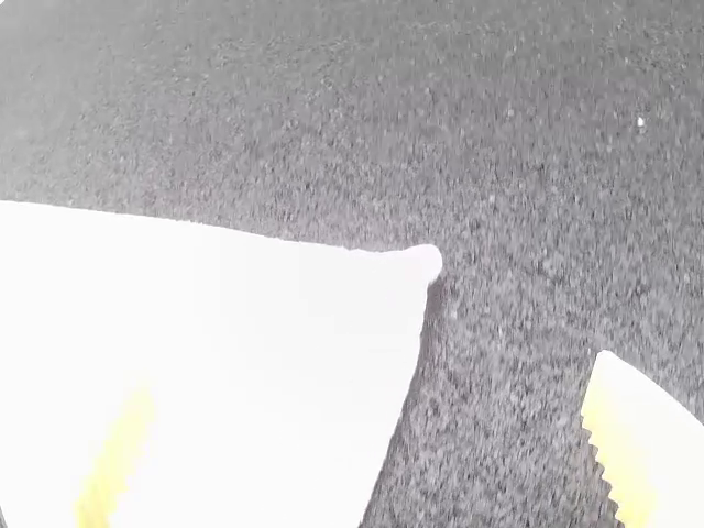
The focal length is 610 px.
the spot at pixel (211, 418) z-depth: 6.8 in
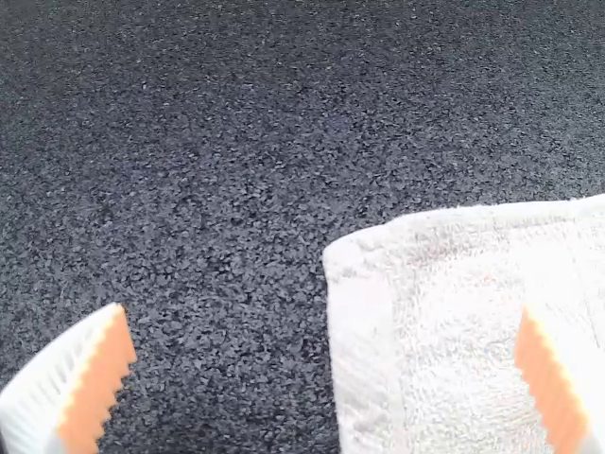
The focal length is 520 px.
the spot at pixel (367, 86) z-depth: 7.4 in
